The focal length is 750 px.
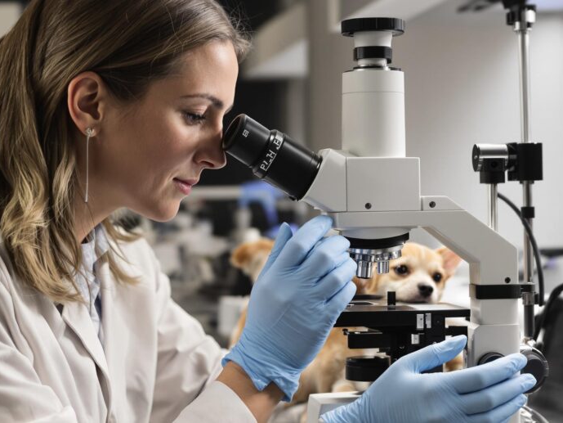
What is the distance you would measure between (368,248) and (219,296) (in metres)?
2.15

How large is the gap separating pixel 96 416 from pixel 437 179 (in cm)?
65

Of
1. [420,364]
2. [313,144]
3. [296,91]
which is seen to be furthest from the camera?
[296,91]

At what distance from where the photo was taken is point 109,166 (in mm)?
1077

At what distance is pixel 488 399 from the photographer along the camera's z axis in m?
0.86

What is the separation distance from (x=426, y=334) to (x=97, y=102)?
1.80ft

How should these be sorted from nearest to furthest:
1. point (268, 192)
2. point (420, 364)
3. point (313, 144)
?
point (420, 364) < point (313, 144) < point (268, 192)

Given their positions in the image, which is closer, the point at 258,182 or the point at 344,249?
the point at 344,249

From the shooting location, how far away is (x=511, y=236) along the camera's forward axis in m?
1.25

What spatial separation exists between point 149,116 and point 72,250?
0.78ft

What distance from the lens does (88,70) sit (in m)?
1.03

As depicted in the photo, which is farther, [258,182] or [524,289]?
[258,182]

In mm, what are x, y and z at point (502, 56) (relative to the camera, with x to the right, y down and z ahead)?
(432, -303, 1487)

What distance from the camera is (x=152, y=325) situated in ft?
4.31

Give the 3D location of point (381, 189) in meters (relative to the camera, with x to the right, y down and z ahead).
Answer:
(0.12, -0.03, 0.89)

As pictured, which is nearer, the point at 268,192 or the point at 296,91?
the point at 268,192

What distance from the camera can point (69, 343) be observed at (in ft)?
3.62

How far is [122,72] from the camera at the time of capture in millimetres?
1034

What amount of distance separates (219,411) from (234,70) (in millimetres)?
482

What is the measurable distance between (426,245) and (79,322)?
560 millimetres

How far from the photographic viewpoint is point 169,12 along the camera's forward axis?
3.42 ft

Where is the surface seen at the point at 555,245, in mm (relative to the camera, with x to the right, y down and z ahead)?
(613, 75, 1708)

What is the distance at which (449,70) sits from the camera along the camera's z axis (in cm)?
146
